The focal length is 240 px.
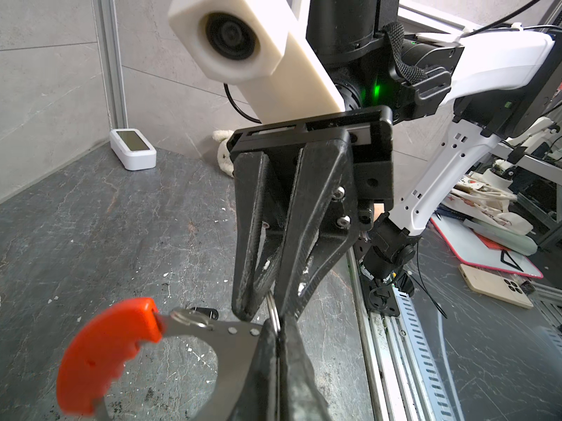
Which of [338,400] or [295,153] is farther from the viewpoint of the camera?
[338,400]

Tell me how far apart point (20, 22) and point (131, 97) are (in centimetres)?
27.7

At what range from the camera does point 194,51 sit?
0.093 metres

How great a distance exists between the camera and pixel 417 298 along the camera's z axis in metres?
0.541

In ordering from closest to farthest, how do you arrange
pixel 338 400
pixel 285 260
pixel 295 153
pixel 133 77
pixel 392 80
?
pixel 285 260 < pixel 295 153 < pixel 392 80 < pixel 338 400 < pixel 133 77

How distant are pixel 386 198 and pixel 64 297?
458mm

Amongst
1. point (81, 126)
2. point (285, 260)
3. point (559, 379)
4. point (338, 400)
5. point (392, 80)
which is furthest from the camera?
point (81, 126)

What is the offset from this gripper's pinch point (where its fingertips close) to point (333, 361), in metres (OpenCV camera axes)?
(0.086, 0.181, 0.298)

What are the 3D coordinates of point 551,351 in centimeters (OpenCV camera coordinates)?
(58.6, 28.5, 52.9)

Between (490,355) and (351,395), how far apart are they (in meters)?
0.330

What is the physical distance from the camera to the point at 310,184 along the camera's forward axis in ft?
0.365

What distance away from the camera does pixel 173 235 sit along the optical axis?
0.491 metres

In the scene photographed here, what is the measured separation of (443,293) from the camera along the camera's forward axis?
574 millimetres

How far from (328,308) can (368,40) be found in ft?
1.367

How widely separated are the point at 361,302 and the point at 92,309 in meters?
0.464

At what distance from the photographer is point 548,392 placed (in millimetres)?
455

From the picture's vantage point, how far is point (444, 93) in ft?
0.674

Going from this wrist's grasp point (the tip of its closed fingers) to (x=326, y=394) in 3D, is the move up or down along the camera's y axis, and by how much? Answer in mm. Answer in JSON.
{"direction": "down", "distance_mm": 203}

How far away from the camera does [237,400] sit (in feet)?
0.206

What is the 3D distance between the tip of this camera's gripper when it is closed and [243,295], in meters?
0.022

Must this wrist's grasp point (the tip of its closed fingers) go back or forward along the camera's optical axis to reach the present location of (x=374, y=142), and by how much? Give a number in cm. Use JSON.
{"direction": "forward", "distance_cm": 3.0}

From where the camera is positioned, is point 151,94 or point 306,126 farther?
point 151,94

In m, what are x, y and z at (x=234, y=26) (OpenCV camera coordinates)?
(-0.017, -0.063, 0.083)

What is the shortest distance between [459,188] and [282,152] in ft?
3.200

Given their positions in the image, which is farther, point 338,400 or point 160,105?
point 160,105

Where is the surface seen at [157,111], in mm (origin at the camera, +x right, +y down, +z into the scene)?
(-375, -284, 704)

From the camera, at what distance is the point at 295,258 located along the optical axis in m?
0.101
